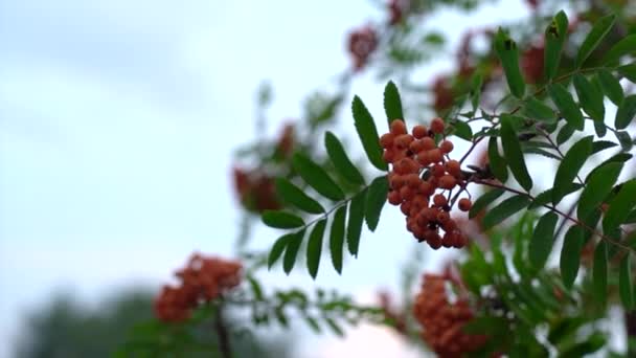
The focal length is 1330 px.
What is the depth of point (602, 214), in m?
0.81
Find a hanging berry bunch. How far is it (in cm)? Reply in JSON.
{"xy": [425, 182], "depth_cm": 75.4}
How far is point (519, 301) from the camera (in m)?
1.08
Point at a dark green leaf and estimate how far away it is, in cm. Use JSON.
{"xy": [367, 133], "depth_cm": 84.2}
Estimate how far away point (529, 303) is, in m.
1.07
